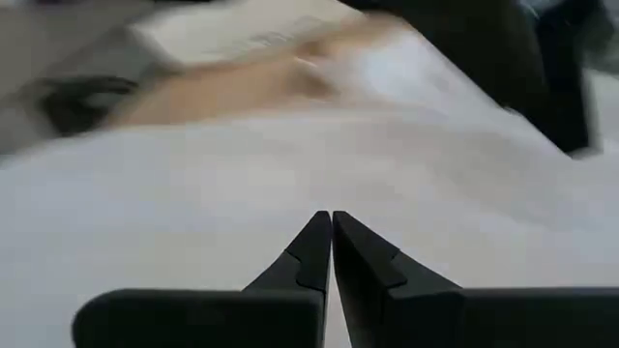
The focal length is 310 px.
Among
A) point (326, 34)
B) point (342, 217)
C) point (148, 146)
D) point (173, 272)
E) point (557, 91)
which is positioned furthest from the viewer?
point (326, 34)

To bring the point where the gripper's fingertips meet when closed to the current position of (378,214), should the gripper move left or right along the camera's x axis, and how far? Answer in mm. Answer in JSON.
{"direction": "right", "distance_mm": 43}

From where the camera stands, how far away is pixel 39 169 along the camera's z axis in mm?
279

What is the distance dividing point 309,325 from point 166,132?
1.098 ft

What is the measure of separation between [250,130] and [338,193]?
126 mm

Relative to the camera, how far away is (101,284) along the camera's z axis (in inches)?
7.97

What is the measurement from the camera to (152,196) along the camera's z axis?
0.255 m

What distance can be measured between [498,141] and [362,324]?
0.296 metres

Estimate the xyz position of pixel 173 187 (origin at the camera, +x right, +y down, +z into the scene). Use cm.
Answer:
(-11.4, 1.0, 26.4)

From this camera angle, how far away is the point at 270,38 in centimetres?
46.8

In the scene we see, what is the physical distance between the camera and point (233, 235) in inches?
8.95

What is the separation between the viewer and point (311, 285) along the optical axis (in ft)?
0.195

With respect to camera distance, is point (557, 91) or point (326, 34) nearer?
point (557, 91)

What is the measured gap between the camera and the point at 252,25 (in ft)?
1.621

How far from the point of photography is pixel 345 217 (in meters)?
0.099

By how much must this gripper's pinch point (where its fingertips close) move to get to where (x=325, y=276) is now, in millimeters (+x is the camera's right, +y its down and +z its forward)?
(-7, 2, -45)

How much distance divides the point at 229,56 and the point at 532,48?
0.371m

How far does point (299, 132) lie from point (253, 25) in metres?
0.270

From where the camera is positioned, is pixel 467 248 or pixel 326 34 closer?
pixel 467 248

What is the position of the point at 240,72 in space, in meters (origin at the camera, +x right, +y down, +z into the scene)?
(-0.092, -0.137, 0.421)

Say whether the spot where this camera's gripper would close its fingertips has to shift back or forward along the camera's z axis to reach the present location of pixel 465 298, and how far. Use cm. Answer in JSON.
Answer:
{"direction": "back", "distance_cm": 7.4}

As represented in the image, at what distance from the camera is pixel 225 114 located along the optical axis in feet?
1.148

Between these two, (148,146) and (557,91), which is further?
(148,146)

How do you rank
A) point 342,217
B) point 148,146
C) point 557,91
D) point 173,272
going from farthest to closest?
point 148,146 → point 173,272 → point 557,91 → point 342,217

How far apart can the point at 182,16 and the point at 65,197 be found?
37.9cm

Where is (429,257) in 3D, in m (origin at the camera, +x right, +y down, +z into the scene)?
(0.084, 0.057, 0.216)

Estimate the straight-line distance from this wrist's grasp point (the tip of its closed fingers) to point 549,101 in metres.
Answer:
0.129
